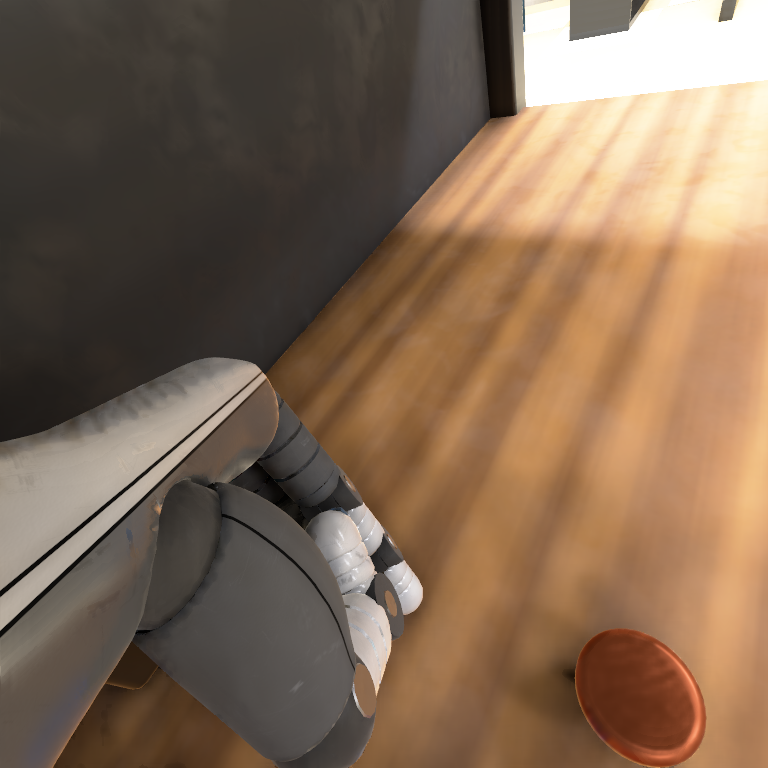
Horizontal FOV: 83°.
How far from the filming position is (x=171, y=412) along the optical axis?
10.8 centimetres

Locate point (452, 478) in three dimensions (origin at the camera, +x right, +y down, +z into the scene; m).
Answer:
(0.040, 0.056, 0.255)

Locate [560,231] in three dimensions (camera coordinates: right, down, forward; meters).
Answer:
(0.158, -0.136, 0.387)

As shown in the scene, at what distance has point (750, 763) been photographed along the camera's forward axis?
151 mm

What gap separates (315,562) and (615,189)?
17.44 inches

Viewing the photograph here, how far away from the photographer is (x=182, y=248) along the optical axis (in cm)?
28.4

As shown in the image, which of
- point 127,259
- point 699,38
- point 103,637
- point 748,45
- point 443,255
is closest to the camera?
point 103,637

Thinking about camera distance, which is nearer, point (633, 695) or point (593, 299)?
point (633, 695)

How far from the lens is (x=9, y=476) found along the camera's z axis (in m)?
0.07

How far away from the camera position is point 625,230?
0.36m

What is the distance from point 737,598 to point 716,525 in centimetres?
3.2

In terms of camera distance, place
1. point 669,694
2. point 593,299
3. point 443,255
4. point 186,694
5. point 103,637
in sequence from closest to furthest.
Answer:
point 103,637, point 669,694, point 186,694, point 593,299, point 443,255

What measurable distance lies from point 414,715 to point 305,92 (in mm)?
407

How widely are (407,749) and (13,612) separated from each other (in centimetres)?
17.8

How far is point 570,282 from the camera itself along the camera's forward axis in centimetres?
33.9

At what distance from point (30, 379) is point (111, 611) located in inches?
8.54

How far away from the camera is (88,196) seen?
235 mm

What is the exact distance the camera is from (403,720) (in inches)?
7.31

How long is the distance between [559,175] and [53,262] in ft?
1.48

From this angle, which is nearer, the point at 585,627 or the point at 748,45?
the point at 585,627

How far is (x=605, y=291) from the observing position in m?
0.32

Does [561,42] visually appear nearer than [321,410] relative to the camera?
No

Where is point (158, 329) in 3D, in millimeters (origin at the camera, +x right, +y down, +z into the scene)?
(-147, -36, 283)
